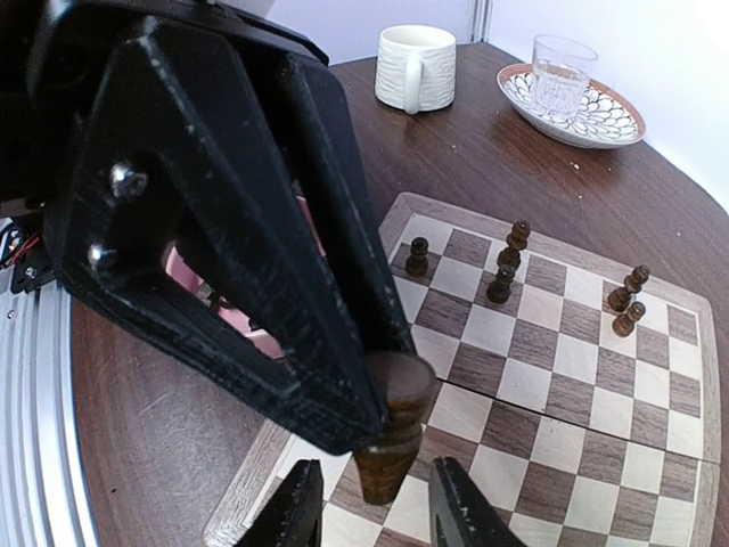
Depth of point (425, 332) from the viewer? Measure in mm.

232 millimeters

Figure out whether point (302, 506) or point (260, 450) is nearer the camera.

Point (302, 506)

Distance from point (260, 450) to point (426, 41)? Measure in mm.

471 millimeters

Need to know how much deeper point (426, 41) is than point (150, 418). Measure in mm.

208 millimeters

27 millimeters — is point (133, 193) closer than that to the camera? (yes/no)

No

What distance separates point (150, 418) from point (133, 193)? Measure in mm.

223 millimeters

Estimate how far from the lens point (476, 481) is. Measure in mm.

176 millimeters

